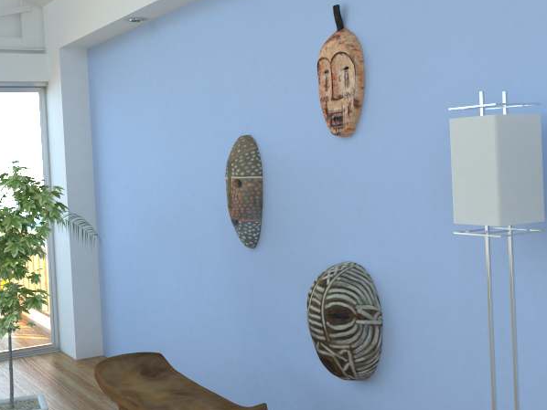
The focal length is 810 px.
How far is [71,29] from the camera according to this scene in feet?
17.5

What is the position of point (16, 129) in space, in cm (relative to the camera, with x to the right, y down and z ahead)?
(-188, -56, 589)

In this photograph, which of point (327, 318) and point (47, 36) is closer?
point (327, 318)

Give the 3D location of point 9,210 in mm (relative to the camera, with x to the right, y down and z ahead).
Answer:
(-1229, 26, 3751)

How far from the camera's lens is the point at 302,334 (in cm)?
354

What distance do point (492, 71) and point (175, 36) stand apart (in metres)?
2.35

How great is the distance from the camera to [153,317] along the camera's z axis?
4.98 meters

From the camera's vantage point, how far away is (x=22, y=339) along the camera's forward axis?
595 centimetres

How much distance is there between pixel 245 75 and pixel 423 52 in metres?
1.23

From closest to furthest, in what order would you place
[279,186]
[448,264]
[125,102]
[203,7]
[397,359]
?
[448,264] < [397,359] < [279,186] < [203,7] < [125,102]

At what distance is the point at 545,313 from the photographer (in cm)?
240

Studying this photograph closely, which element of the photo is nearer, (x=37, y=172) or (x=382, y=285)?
(x=382, y=285)

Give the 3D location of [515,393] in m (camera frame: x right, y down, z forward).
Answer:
(0.69, 0.54, 2.36)

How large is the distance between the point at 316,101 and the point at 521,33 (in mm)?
1088

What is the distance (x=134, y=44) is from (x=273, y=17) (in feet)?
5.40

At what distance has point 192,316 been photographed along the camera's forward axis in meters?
4.49

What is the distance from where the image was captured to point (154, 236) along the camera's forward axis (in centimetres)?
488

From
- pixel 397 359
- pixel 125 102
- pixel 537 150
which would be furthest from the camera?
pixel 125 102

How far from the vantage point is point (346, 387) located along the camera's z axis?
329 centimetres

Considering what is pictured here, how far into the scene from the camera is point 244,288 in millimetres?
3956

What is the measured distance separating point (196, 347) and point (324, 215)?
1.51 m

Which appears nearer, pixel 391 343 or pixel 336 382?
pixel 391 343

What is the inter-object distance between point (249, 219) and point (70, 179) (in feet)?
7.69
